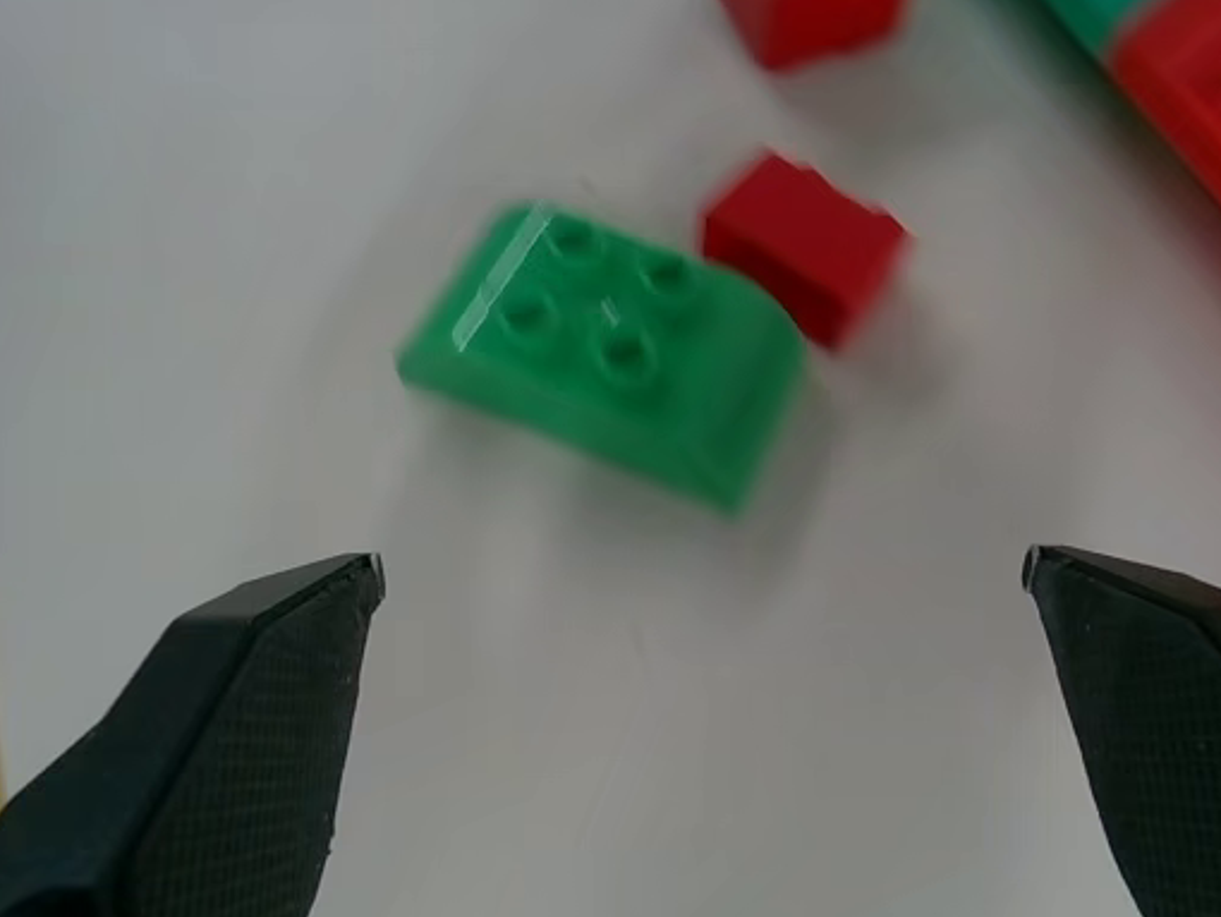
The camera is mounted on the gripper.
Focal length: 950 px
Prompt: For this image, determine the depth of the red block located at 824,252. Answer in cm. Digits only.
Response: 15.6

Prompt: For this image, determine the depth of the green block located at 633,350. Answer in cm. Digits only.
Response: 14.7

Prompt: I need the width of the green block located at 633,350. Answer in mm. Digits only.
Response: 34

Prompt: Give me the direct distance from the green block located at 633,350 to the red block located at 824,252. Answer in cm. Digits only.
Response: 3.7

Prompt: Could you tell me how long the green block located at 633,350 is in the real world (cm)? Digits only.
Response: 6.0

